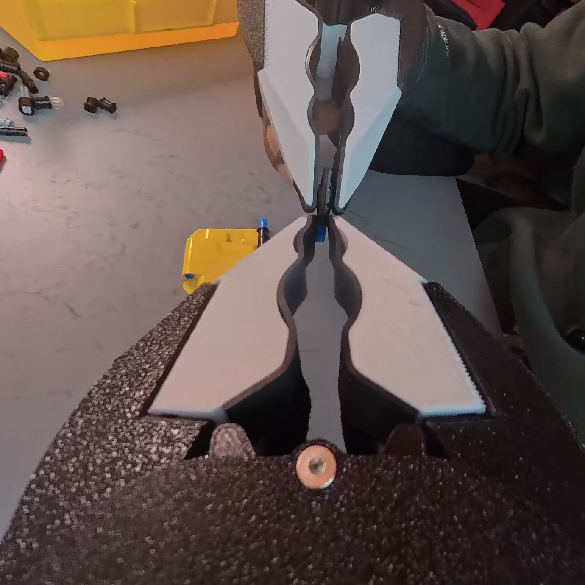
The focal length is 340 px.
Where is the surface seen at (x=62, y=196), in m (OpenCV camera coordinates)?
(-0.122, -0.053, 0.193)

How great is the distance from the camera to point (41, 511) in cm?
5.9

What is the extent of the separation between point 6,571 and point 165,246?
0.522 ft

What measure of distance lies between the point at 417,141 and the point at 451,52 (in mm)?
79

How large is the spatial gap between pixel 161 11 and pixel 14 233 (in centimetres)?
19.3

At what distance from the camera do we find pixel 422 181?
313 millimetres

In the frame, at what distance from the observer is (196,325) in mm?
86

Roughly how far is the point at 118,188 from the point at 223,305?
6.15 inches

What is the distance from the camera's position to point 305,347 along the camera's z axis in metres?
0.19

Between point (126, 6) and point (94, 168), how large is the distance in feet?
0.40

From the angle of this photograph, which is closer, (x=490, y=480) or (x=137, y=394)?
(x=490, y=480)

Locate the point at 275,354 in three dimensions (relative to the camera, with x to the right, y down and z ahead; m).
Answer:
(-0.003, 0.013, 0.078)

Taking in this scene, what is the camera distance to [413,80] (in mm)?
267

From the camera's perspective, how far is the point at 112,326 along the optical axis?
0.17m

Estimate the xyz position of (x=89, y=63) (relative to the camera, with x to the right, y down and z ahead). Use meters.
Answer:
(-0.148, -0.169, 0.249)

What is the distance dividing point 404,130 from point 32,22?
11.16 inches

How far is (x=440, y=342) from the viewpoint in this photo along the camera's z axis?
0.253 feet

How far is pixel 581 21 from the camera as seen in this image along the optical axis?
0.812 ft

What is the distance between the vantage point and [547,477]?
2.16 inches
